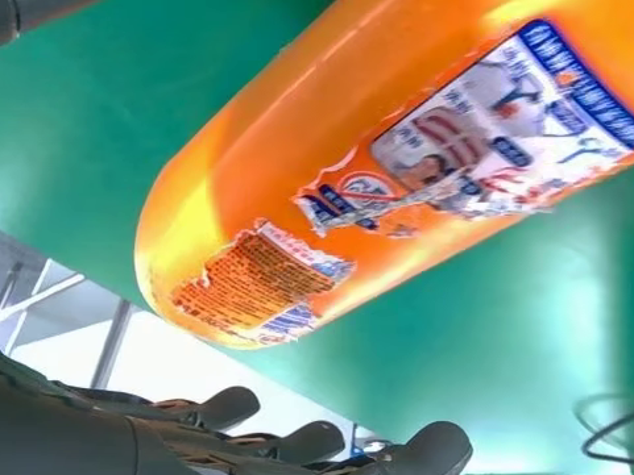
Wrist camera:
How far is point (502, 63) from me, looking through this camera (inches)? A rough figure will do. 4
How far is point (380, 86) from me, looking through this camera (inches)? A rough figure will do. 5
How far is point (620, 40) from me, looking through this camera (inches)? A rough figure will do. 4
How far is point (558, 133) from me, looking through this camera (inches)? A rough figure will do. 4
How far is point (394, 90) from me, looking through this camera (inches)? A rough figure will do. 5
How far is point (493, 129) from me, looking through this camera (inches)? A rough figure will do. 5
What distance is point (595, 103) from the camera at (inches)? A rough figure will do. 4
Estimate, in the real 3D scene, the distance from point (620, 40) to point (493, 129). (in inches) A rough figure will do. 1
